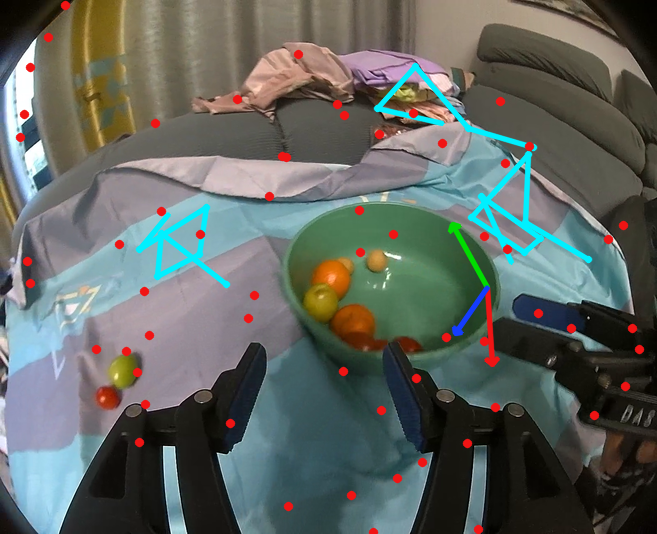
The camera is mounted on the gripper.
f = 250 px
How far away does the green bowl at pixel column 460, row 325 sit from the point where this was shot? 235 millimeters
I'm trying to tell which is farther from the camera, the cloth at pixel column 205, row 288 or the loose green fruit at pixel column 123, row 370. the cloth
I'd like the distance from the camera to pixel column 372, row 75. 421 millimeters
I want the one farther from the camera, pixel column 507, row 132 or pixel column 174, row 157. pixel column 507, row 132
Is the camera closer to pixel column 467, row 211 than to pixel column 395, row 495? no
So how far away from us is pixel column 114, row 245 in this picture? 373 millimeters
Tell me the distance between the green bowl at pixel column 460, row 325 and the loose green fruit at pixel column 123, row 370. 361 millimeters
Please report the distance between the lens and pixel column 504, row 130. 478 millimeters
